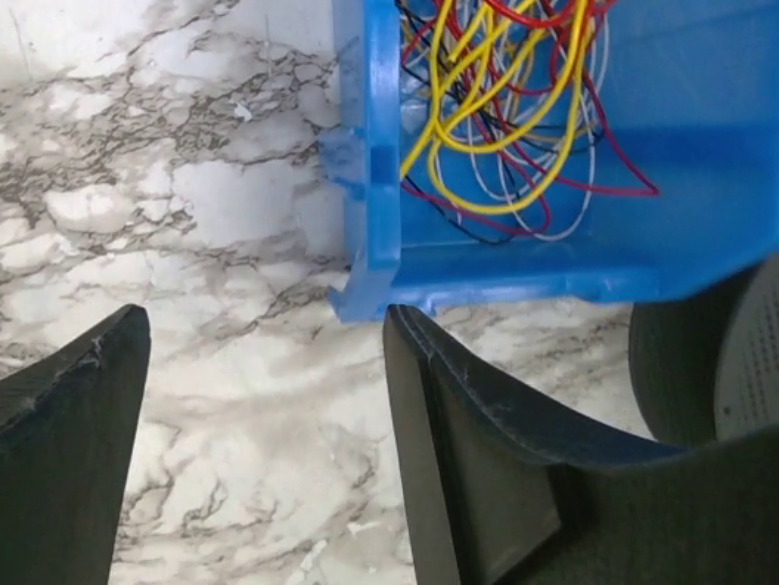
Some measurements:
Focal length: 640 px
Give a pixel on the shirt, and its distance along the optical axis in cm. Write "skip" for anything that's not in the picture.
skip
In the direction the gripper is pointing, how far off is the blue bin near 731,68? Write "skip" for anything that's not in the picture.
11.0 centimeters
